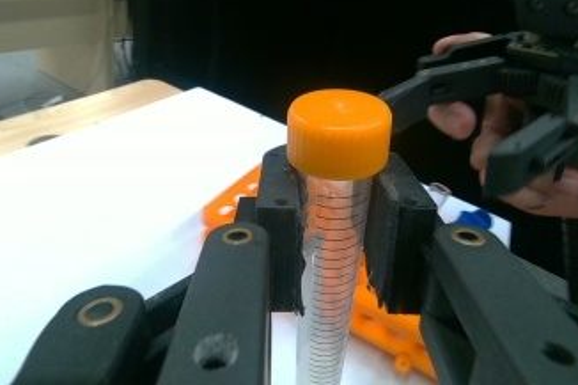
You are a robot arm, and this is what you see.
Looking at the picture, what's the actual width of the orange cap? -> 23 mm.
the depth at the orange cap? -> 86 mm.
